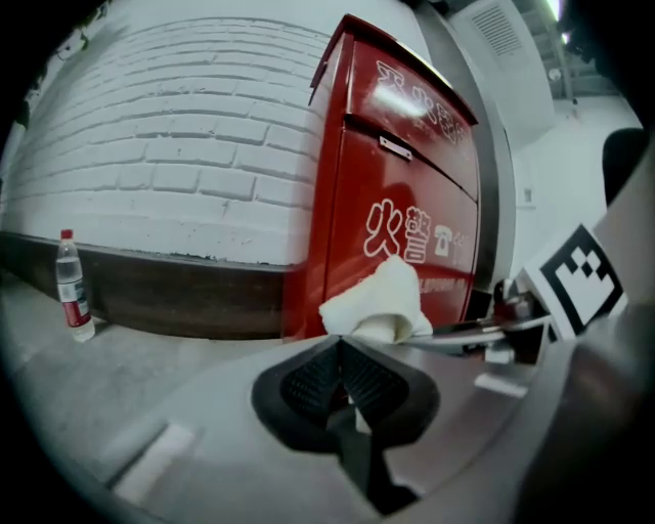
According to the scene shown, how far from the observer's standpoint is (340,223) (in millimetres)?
123

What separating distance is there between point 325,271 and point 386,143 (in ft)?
0.46

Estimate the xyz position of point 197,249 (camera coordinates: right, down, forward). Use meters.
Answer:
(-0.270, -0.022, 0.249)

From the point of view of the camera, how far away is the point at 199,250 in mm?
251

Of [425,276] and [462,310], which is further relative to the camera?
[462,310]

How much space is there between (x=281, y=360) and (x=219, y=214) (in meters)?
0.33

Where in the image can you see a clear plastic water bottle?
(75,288)

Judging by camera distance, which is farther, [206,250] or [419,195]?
[206,250]

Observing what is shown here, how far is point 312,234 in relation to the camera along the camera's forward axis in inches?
4.60

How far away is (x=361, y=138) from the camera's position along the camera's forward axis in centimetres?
11.9

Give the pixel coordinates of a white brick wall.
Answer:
(195, 155)

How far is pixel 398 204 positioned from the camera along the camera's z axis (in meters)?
0.14

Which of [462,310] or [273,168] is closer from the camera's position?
[462,310]

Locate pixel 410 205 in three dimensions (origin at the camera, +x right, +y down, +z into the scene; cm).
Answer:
(8.3, -5.9, 14.8)

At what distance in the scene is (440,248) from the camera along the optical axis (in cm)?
17.9

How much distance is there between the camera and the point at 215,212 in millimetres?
266

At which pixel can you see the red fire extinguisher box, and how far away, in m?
(399, 206), 0.142 m

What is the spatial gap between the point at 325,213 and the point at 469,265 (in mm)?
286

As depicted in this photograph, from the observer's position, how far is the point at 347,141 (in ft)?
0.38

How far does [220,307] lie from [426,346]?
0.33m
